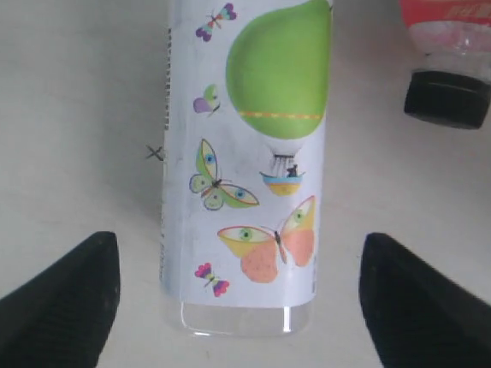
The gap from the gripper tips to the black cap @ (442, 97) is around ten centimetres.
